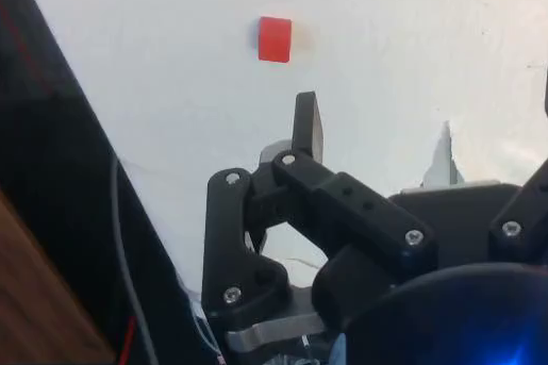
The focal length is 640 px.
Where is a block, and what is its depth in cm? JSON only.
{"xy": [275, 30], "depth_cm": 59.5}
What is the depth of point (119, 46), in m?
0.634
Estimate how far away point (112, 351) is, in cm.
115.7
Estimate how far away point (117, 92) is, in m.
0.677
